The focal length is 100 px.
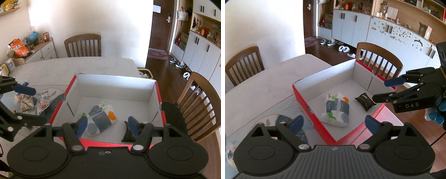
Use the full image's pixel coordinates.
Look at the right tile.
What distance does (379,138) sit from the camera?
0.220 ft

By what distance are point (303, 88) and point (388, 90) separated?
29.9 cm

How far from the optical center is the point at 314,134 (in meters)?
0.303

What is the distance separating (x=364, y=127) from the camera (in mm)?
329

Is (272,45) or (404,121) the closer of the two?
(272,45)

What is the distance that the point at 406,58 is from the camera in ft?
4.450

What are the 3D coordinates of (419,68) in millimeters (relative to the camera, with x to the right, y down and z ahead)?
(1371, -396, 1238)

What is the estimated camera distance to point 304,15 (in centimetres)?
217.1

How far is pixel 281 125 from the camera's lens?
0.087m

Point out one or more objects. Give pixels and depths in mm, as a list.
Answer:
- black packet [364,101]: 365 mm
- red box [313,115]: 234 mm

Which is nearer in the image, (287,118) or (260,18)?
(287,118)

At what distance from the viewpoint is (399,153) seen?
1.81 inches

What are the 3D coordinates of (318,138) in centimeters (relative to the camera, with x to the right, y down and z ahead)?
(-4.9, 14.3, 29.5)

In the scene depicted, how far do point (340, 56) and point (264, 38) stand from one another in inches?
61.92

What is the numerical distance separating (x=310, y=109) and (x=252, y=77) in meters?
0.470

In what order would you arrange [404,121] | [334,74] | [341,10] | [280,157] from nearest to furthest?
[280,157] < [334,74] < [404,121] < [341,10]

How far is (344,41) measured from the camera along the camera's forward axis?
2.169m

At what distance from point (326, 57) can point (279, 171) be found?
2172mm
